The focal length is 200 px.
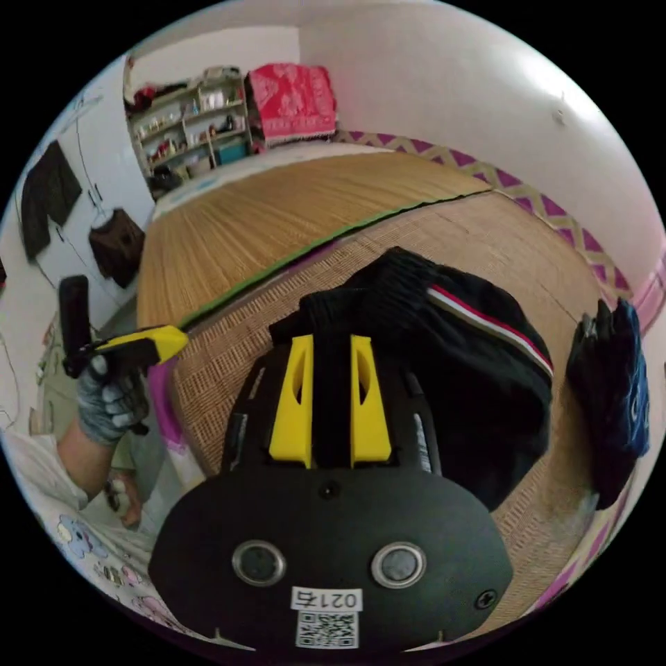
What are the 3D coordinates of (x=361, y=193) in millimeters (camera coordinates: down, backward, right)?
(-448, -507, 81)

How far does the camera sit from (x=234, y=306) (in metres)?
0.283

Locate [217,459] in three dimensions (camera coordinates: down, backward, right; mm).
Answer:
(138, -176, -135)

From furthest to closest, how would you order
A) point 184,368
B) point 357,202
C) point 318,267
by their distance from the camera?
point 357,202 → point 318,267 → point 184,368

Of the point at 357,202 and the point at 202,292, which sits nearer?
the point at 202,292

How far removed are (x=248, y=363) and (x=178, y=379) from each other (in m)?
0.113

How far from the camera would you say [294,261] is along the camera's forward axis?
33.0 cm

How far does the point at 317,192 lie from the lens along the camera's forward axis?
51.4 cm

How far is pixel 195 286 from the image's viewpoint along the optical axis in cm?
31.0

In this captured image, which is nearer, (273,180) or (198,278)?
(198,278)

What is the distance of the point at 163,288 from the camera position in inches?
12.47

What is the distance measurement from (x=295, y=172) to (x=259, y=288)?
2.594 feet

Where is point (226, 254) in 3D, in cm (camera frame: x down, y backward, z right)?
(-17.5, -35.5, -22.9)

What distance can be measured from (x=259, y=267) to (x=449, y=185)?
3.070ft

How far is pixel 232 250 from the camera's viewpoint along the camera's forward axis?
0.361m

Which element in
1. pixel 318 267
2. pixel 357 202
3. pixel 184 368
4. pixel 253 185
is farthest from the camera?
pixel 253 185

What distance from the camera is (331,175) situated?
63.6cm

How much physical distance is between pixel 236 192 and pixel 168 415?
82.5 cm

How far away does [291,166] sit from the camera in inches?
31.33

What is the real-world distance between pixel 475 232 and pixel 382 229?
29.2cm

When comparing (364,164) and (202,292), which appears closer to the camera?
(202,292)

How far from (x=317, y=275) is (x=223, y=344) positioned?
18.1cm

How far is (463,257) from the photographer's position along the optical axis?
347mm
